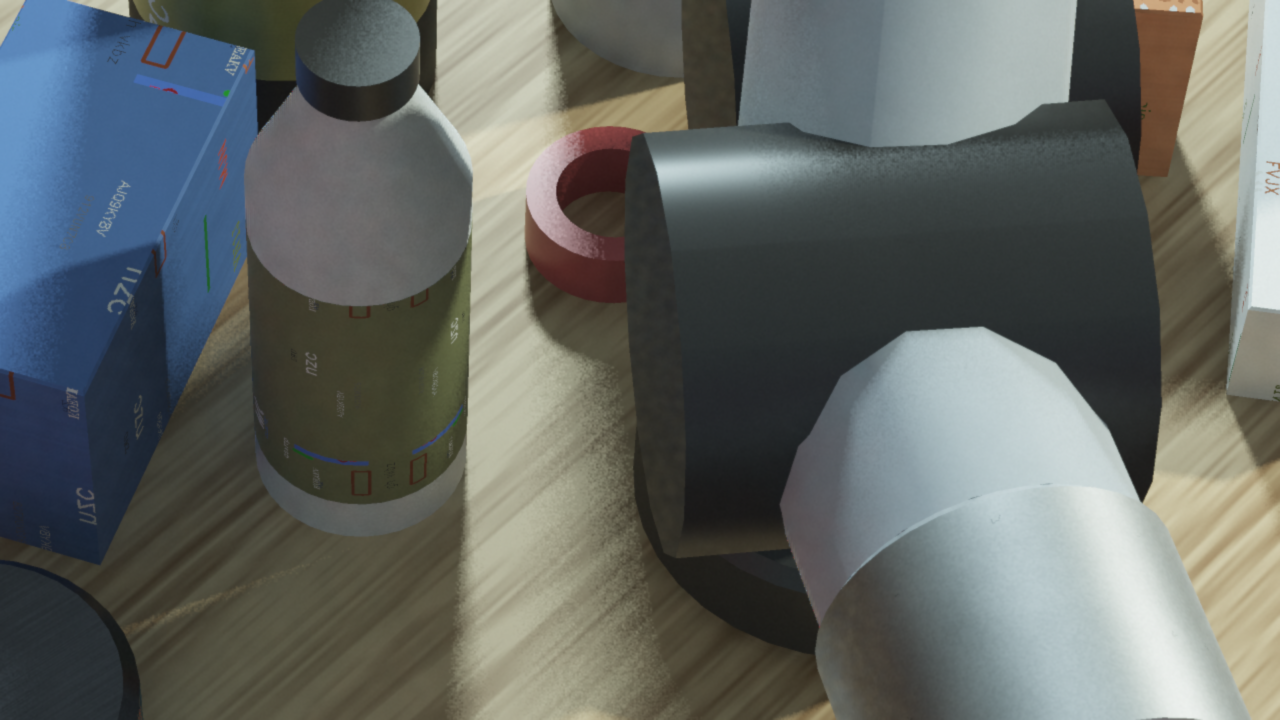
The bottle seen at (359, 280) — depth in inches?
About 41.8 in.
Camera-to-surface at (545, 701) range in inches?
About 44.1 in.
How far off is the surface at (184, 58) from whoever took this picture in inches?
About 45.1 in.
